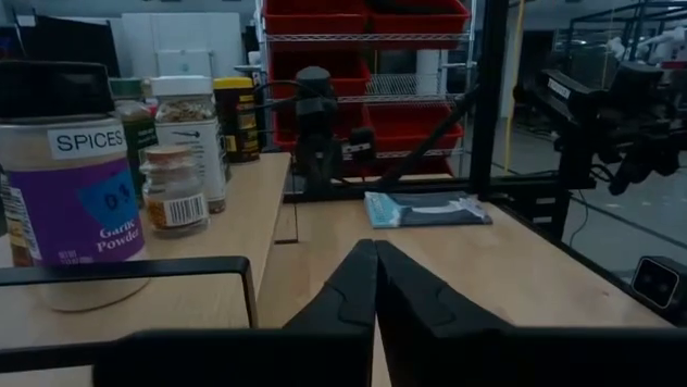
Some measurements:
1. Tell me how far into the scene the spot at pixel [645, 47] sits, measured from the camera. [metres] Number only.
4.039
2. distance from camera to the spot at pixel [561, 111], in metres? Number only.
0.749
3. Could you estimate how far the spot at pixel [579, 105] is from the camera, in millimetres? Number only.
716
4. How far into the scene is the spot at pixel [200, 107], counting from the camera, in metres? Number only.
0.269
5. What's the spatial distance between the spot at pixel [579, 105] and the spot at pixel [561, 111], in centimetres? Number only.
3.8
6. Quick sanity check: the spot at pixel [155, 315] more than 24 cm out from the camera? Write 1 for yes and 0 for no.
0
